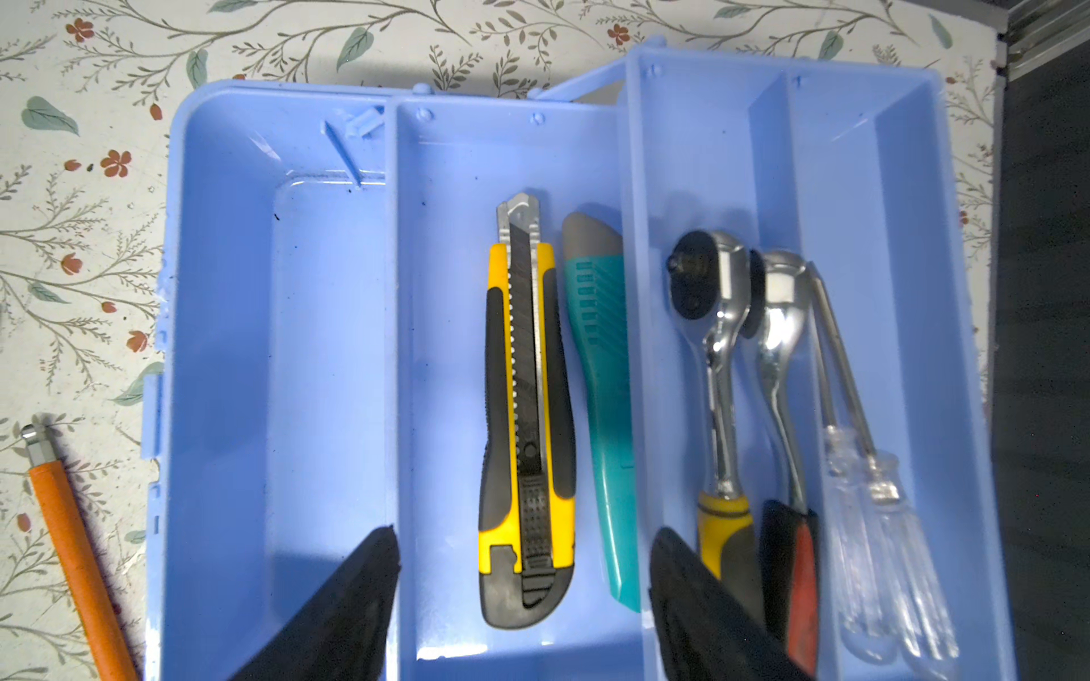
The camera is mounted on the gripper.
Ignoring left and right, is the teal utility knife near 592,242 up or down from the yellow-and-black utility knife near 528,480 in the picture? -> up
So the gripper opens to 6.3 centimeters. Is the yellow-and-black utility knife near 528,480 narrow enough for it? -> yes
